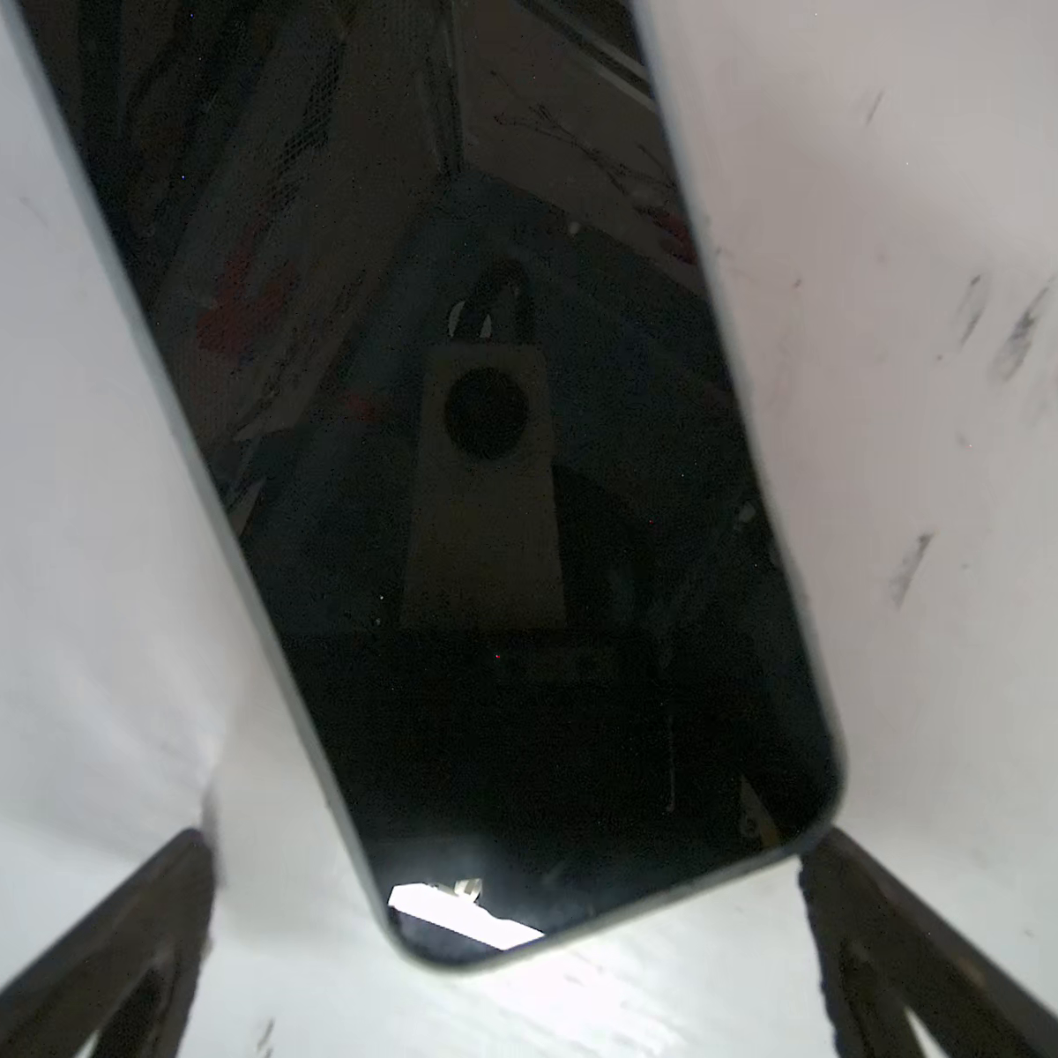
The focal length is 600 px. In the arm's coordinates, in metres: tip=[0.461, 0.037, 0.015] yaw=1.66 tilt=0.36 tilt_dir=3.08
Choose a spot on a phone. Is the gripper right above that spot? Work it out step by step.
Phone: at (386, 182)
Going straight down, the gripper lands at: (498, 855)
Error right in the image ~ -0.016 m
Error up in the image ~ 0.096 m
Image right, in the arm's axes = (cos(yaw), sin(yaw)) = (cos(1.66), sin(1.66)) = (-0.089, 0.996)
Image up, in the arm's axes = (-sin(yaw), cos(yaw)) = (-0.996, -0.089)
Move = error right * image right + error up * image up = -0.016 * (-0.089, 0.996) + 0.096 * (-0.996, -0.089) = (-0.094, -0.024) m
Goal = tip + move = (0.461, 0.037) + (-0.094, -0.024) = (0.367, 0.013) m
Length of the move = sqrt((-0.094)**2 + (-0.024)**2) = 0.097 m
Lined up (within 0.02 m)? 0.097 >= 0.02, so no
